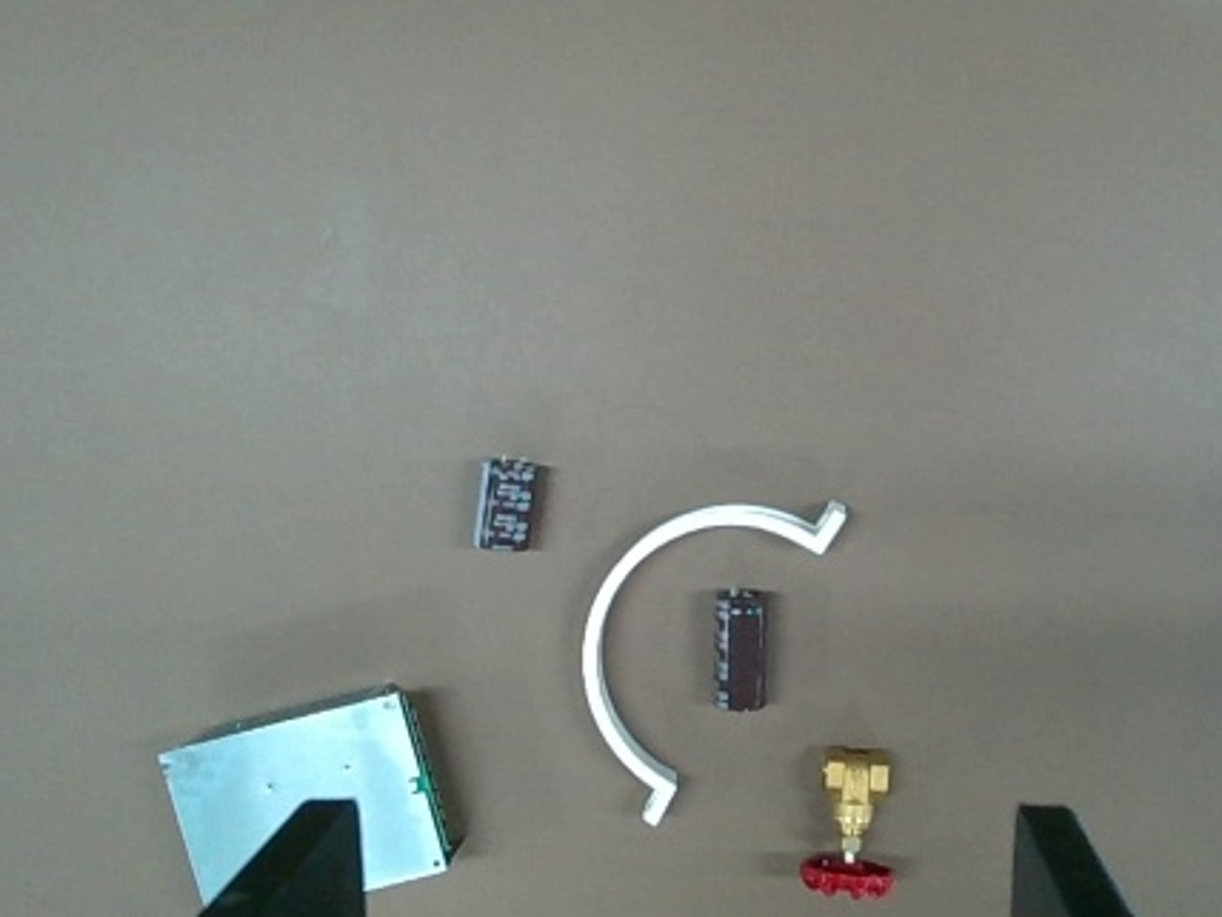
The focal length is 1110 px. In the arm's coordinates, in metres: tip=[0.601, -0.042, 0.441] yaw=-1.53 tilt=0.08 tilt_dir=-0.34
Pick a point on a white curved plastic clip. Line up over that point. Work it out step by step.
White curved plastic clip: pixel (720, 518)
Where the gripper would land: (717, 548)
Error right in the image ≈ 0.002 m
Error up in the image ≈ 0.018 m
Image right, in the arm's axes = (cos(yaw), sin(yaw)) = (cos(-1.53), sin(-1.53)) = (0.041, -0.999)
Image up, in the arm's axes = (-sin(yaw), cos(yaw)) = (0.999, 0.041)
Move = error right · image right + error up · image up = 0.002 · (0.041, -0.999) + 0.018 · (0.999, 0.041) = (0.018, -0.001) m
Goal = tip + move = (0.601, -0.042) + (0.018, -0.001) = (0.619, -0.043) m
Length of the move = √(0.018² + (-0.001)²) = 0.018 m
Lined up before the move (within 0.02 m)? 0.018 < 0.02, so yes
